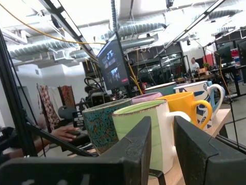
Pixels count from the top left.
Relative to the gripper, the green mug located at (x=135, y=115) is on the left.
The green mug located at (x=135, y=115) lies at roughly 0.21 m from the camera.
